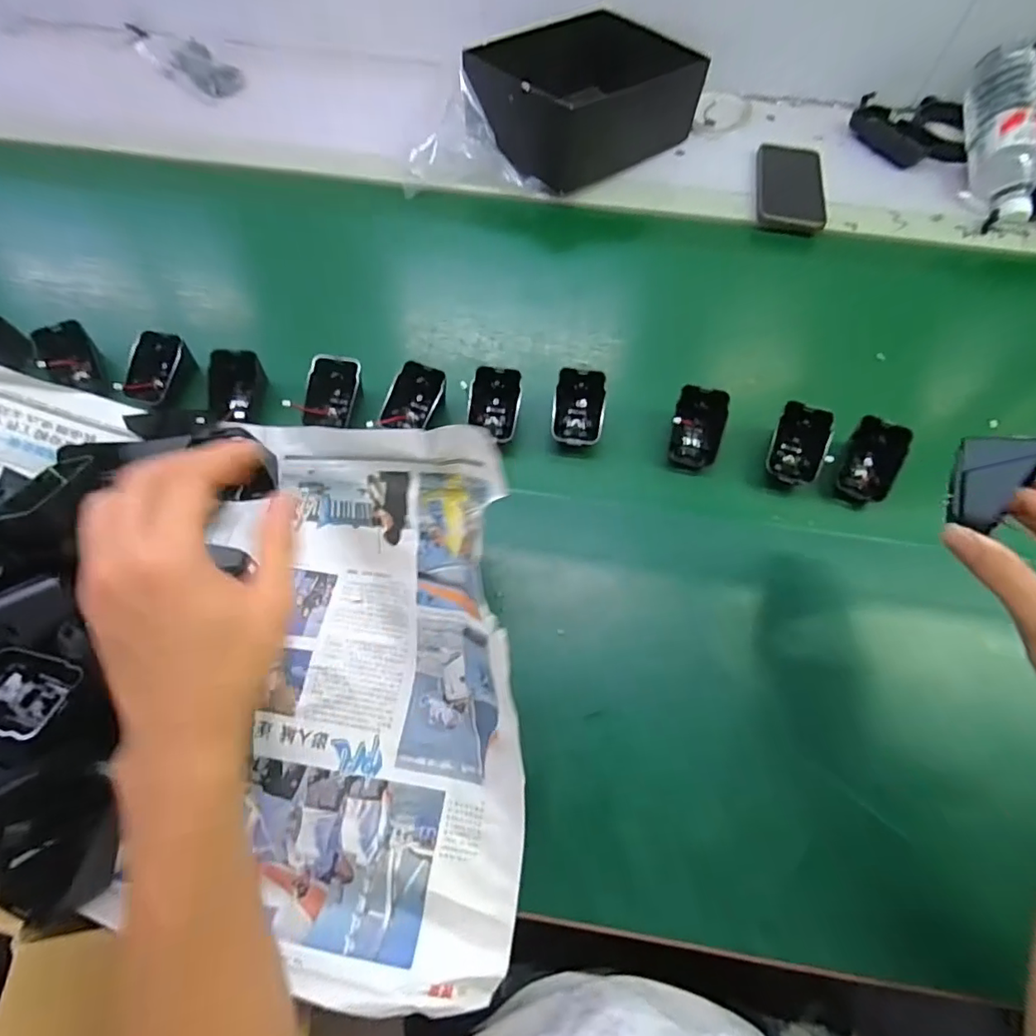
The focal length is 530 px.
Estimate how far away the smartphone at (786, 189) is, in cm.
64.7
